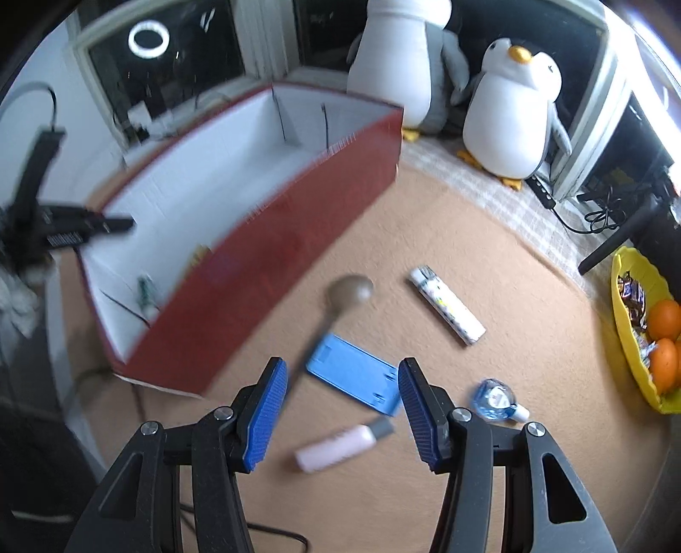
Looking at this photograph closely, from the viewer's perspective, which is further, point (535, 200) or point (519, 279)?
point (535, 200)

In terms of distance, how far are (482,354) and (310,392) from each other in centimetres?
14.8

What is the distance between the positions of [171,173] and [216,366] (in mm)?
218

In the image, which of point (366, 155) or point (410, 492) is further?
point (366, 155)

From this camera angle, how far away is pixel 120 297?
220 millimetres

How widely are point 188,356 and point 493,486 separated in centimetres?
26.0

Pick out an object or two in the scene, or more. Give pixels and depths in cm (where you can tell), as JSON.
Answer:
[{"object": "red box", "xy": [272, 256], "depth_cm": 17.8}, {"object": "pink tube", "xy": [343, 442], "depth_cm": 16.1}, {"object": "small clear blue bottle", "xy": [496, 399]}, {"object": "wooden spoon", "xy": [346, 291], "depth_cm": 22.1}, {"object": "white stick", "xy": [447, 303], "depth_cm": 21.2}, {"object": "blue flat holder", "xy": [356, 374], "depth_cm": 19.5}]

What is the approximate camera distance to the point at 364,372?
0.196 meters

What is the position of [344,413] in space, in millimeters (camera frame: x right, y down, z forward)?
(2, 90, 186)

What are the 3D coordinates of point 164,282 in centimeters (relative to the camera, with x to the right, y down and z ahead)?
(-19.5, -1.5, 24.3)

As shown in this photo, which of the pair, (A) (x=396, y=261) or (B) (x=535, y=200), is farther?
(B) (x=535, y=200)

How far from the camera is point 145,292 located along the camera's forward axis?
0.727 feet

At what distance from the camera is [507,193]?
11.43 inches

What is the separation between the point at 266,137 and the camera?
312mm

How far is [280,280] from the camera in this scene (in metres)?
0.207

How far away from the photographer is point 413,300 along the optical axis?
0.225 m

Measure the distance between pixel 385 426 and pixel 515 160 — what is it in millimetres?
345

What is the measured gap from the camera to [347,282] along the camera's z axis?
22.5cm
